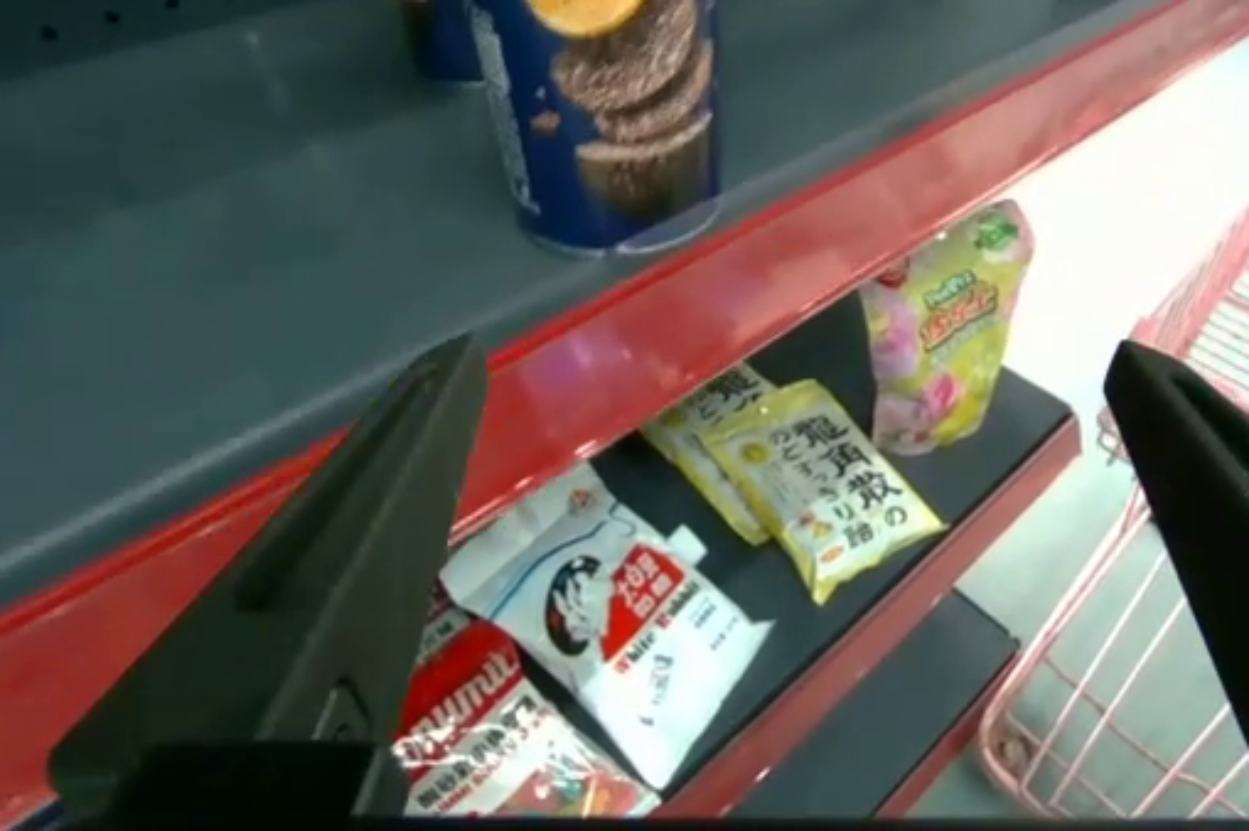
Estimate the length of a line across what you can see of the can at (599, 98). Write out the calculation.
Physical size ≈ 6.2 cm
Edge pixels: (491, 101), (714, 96)
Size in the image = √((714 − 491)² + (101 − 96)²) = 223 px
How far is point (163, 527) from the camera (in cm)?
18.0
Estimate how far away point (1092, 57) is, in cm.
35.2
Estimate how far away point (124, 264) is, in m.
0.251
